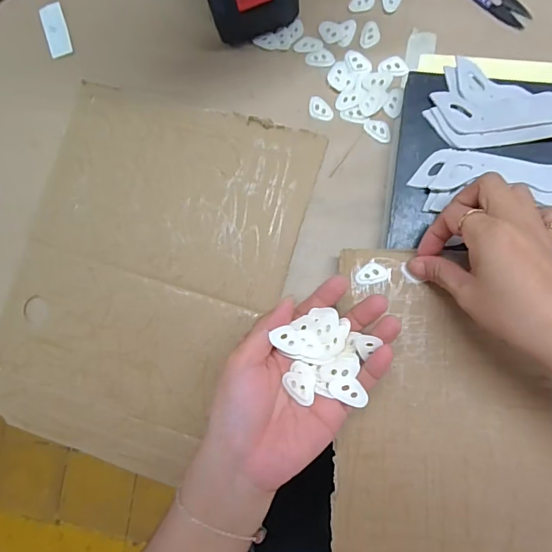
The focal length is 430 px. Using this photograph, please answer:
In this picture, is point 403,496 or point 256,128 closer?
point 403,496

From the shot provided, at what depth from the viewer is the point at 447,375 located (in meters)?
0.328

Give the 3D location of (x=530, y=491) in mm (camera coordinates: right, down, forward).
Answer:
(187, 159, 314)

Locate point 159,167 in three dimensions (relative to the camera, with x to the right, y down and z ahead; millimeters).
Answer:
(-107, -100, 393)

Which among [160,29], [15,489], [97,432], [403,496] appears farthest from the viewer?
[15,489]

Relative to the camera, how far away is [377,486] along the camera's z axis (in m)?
0.325

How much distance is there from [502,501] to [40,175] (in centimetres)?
48.2

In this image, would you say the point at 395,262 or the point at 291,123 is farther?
the point at 291,123

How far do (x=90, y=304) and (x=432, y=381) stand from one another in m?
0.296

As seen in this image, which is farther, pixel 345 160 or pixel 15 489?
pixel 15 489

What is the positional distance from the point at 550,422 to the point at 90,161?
44.3 centimetres

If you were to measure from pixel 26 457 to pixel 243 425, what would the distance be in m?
1.179

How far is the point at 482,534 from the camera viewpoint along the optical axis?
12.38 inches

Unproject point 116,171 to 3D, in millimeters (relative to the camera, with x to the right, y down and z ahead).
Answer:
(-147, -97, 395)

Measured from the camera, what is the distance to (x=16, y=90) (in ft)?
1.362

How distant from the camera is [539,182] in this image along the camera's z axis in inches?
12.75

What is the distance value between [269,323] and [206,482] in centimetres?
10.6

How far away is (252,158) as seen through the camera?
381 millimetres

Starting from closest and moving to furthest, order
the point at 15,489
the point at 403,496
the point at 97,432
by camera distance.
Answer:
the point at 403,496 < the point at 97,432 < the point at 15,489

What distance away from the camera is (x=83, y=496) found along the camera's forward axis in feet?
3.749

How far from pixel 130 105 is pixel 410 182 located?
26.6cm

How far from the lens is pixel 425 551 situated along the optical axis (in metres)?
0.318

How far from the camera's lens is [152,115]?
0.399 meters
